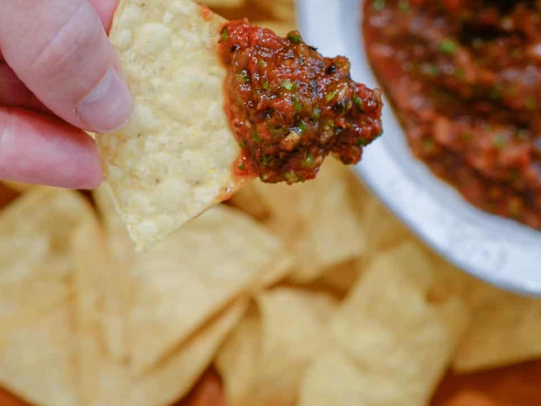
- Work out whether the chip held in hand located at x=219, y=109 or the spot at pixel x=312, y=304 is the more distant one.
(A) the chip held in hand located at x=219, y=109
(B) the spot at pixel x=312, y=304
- B
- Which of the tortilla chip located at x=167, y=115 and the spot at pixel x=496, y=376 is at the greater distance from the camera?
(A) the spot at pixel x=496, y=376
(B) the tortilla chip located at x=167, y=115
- A
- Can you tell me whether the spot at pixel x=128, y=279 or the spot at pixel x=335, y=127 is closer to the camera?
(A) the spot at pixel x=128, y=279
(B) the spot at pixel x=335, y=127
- B
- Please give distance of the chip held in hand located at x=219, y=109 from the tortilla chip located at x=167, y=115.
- 0.013 metres
